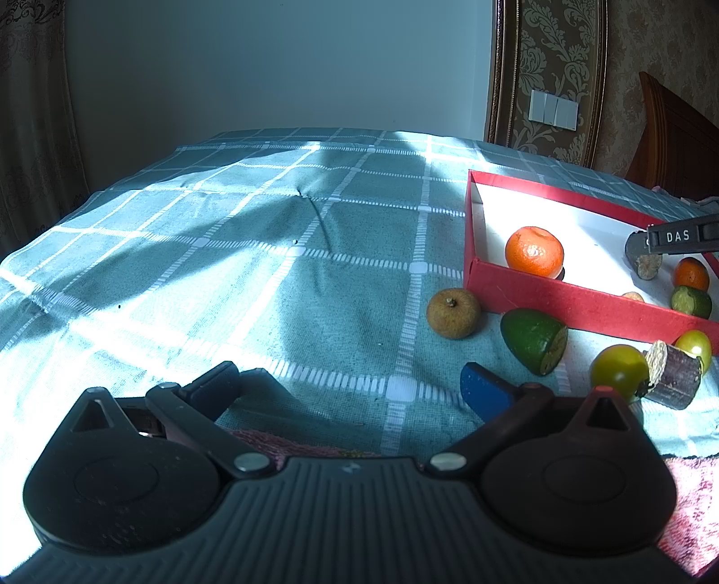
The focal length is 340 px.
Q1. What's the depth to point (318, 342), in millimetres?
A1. approximately 175 mm

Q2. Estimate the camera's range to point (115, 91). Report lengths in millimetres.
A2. approximately 687 mm

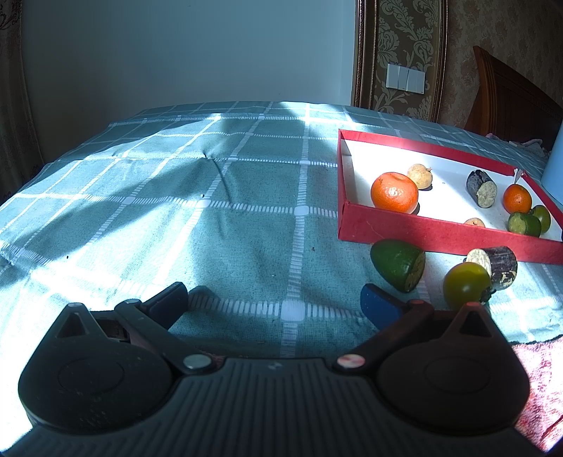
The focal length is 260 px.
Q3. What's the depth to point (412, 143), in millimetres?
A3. approximately 306 mm

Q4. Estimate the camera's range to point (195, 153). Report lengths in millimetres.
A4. approximately 337 mm

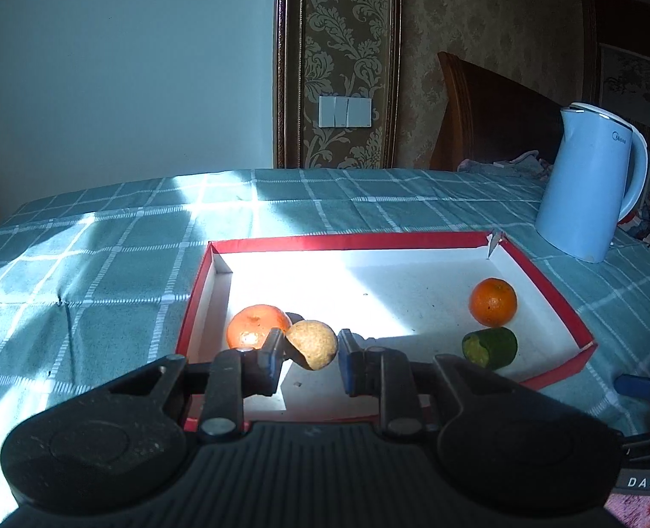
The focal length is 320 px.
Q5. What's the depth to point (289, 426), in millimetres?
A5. approximately 61 mm

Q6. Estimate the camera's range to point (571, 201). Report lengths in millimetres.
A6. approximately 367 mm

